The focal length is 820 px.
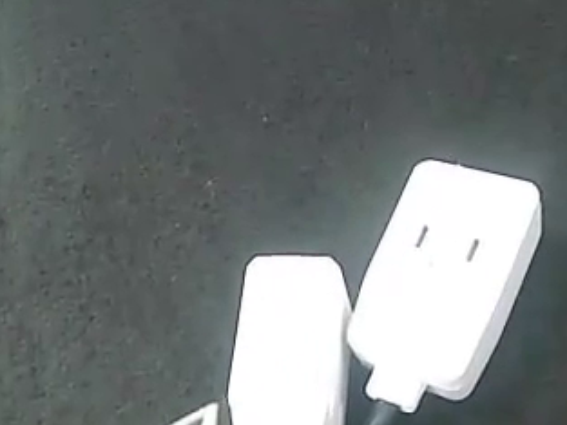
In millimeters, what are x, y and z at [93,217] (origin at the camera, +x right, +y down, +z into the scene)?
(-58, 2, 250)

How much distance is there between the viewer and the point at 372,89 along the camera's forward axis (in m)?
0.248

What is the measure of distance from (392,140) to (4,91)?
0.470 ft

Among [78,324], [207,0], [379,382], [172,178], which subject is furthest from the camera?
[207,0]

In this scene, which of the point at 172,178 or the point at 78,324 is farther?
the point at 172,178

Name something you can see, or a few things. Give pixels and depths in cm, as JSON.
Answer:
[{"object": "slotted socket", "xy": [450, 273], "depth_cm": 18.3}]

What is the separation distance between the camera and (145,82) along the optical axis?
27.7 centimetres

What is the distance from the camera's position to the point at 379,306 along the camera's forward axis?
185 mm

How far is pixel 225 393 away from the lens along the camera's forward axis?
0.669 ft

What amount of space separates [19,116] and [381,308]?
16.0cm

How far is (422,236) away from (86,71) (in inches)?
5.89

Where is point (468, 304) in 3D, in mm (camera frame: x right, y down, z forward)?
(40, 20, 179)

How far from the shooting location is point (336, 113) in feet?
0.811

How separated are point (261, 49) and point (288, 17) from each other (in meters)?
0.015

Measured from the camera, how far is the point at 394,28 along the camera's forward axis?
10.23 inches

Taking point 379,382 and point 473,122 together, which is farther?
point 473,122

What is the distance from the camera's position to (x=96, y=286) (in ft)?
0.770

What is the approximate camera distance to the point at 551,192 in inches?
8.35
